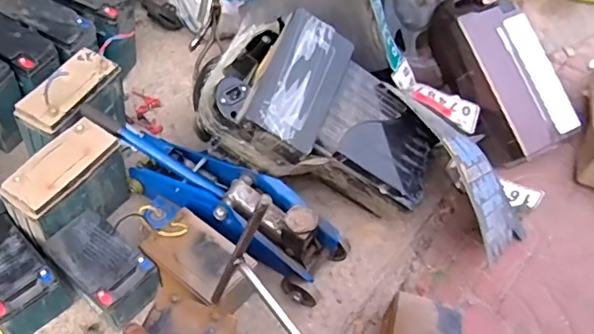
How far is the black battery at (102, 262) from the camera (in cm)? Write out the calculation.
Edges: (64, 227), (145, 308)
Physical size ~ 17.4 cm
Size in pixels = sqrt((145 - 64)**2 + (308 - 227)**2) = 115 px
Focal length ~ 520 px
Depth = focal length * physical size / size in pixels = 520 * 17.4 / 115 = 78.7 cm
